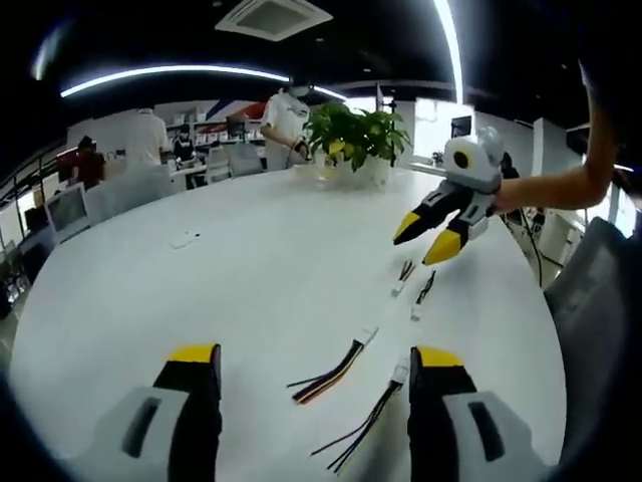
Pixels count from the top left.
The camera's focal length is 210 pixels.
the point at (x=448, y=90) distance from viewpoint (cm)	351
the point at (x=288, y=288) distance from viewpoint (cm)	23
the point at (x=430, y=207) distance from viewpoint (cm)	24
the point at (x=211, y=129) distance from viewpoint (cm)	448
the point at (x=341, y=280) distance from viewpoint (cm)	24
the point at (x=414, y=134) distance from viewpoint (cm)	461
